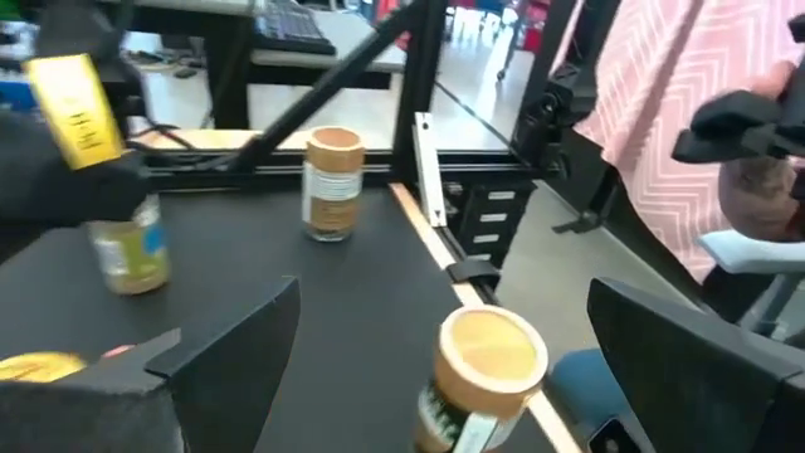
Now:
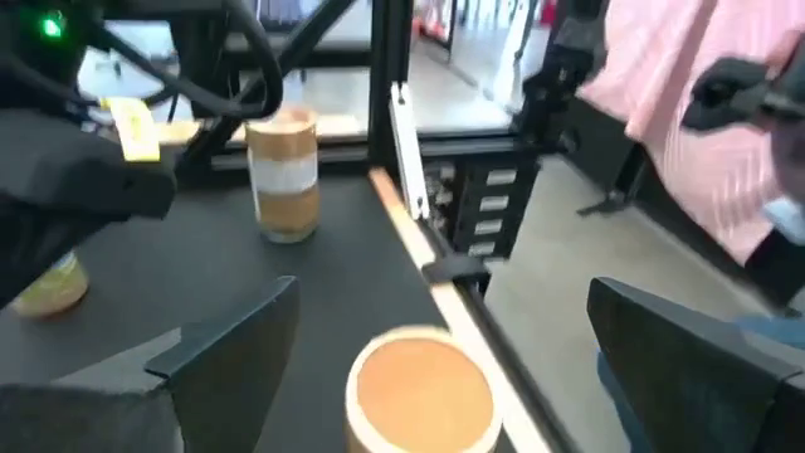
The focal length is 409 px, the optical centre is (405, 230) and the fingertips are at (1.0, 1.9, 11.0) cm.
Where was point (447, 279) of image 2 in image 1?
[465, 280]
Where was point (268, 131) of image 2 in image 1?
[325, 146]
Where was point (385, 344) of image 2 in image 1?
[457, 319]
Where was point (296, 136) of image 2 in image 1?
[348, 152]
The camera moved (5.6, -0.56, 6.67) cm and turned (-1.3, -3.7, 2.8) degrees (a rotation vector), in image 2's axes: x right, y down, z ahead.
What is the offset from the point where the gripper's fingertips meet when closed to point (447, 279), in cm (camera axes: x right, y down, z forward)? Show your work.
Match in image 1: (465, 280)
Lens distortion: small
With the camera's turn undone = (465, 280) rotated by (1.3, 3.7, -2.8) degrees = (494, 267)
Disparity in x = 494 − 447 = 47 px
Pixels from centre = 494 − 405 = 89 px
Depth = (focal length × move right − pixels from centre × move ahead) ÷ disparity = (409 × 5.6 − 89 × 6.67) ÷ 47 = (2290.4 − 593.63) ÷ 47 = 1696.77 ÷ 47 = 36.1 cm
Right of the camera = (x − centre x) × depth ÷ focal length = (447 − 405) × 36.1 ÷ 409 = 3.7 cm
Down from the camera = (y − centre y) × depth ÷ focal length = (279 − 230) × 36.1 ÷ 409 = 4.3 cm
From the fingertips = (right, down, depth) − fingertips = (3.7, 4.3, 36.1) − (1.0, 1.9, 11.0) = (2.7, 2.4, 25.1) cm
Between the fingers? no
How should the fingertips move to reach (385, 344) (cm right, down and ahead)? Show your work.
Match in image 1: (457, 319)
Lens distortion: small
With the camera's turn undone = (457, 319) rotated by (1.3, 3.7, -2.8) degrees = (488, 307)
Disparity in x = 488 − 385 = 103 px
Pixels from centre = 488 − 405 = 83 px
Depth = (focal length × move right − pixels from centre × move ahead) ÷ disparity = (409 × 5.6 − 83 × 6.67) ÷ 103 = (2290.4 − 553.61) ÷ 103 = 1736.79 ÷ 103 = 16.9 cm
Right of the camera = (x − centre x) × depth ÷ focal length = (385 − 405) × 16.9 ÷ 409 = -0.8 cm
Down from the camera = (y − centre y) × depth ÷ focal length = (344 − 230) × 16.9 ÷ 409 = 4.7 cm
From the fingertips = (right, down, depth) − fingertips = (-0.8, 4.7, 16.9) − (1.0, 1.9, 11.0) = (-1.8, 2.8, 5.9) cm
Between the fingers? no
